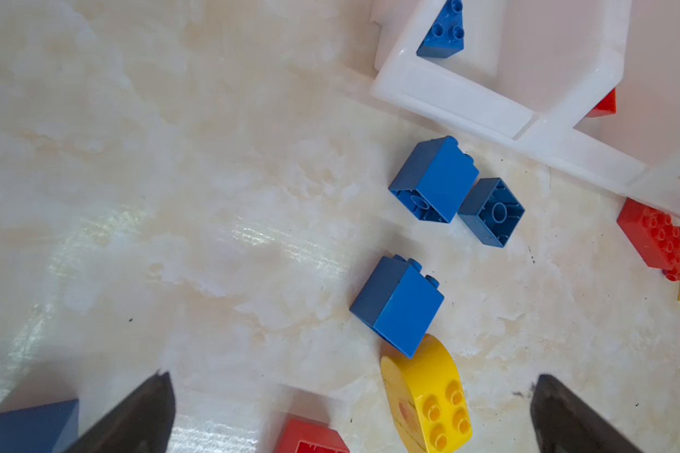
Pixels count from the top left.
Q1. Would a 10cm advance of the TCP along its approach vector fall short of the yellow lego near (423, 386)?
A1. no

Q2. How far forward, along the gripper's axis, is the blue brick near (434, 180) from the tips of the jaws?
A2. 12.9cm from the fingertips.

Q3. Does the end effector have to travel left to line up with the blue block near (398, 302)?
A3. no

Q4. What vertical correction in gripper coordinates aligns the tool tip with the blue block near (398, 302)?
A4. It's 5.8cm down in the gripper's frame.

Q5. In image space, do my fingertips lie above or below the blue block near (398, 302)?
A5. The fingertips appear below the blue block near (398, 302) in the image.

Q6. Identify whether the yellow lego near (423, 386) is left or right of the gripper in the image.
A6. For the yellow lego near (423, 386), it's right.

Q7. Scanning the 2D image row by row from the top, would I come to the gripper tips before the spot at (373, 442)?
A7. Yes.

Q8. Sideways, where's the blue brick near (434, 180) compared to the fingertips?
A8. It's 4.7cm to the right.

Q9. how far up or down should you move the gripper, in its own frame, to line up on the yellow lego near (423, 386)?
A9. It's 9.5cm down in the gripper's frame.

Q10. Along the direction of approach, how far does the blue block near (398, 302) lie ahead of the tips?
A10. About 9.0cm, forward only.

